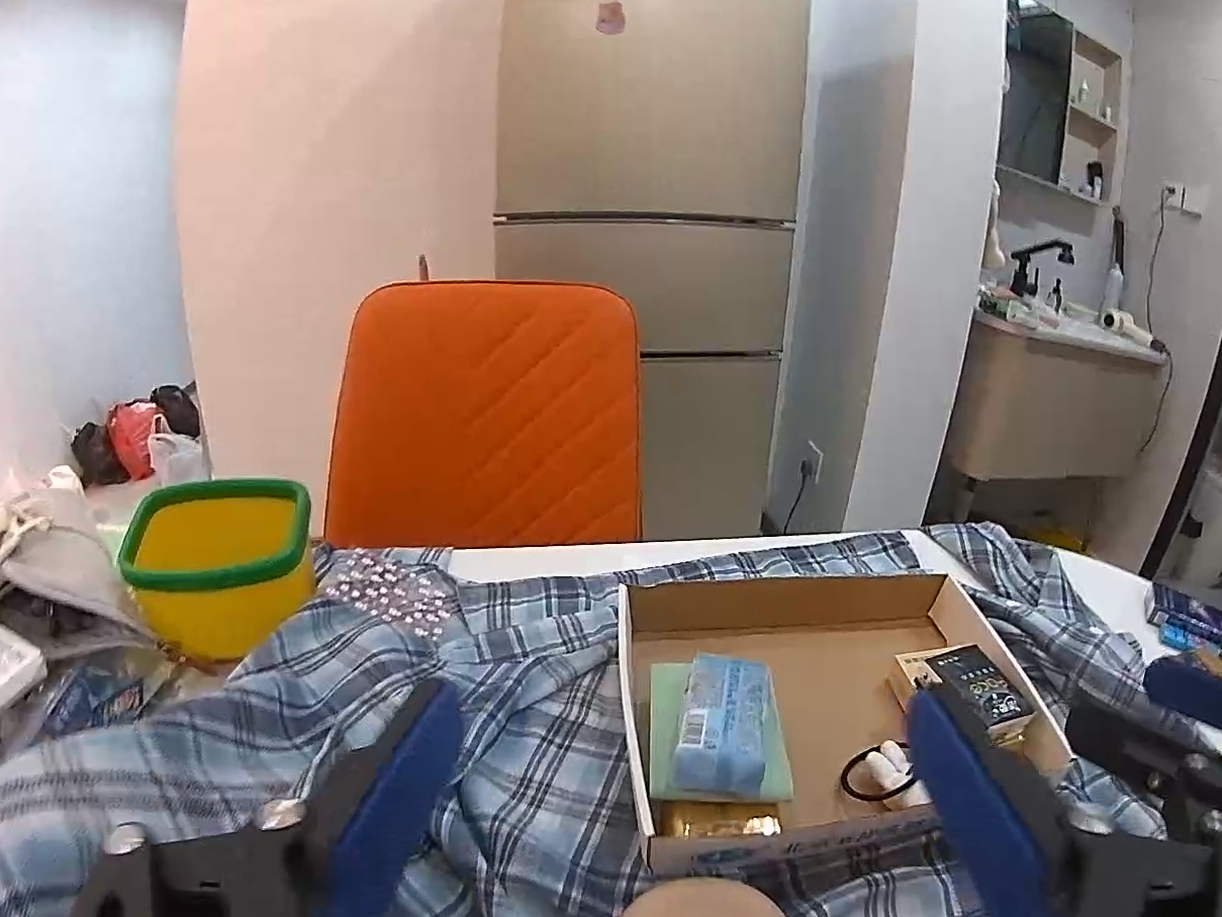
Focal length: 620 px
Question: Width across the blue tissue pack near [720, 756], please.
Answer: About 4.0 cm.

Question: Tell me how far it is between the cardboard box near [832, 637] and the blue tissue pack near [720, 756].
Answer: They're about 18.2 cm apart.

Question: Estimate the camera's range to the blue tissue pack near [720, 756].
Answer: The camera is 26.4 cm from the blue tissue pack near [720, 756].

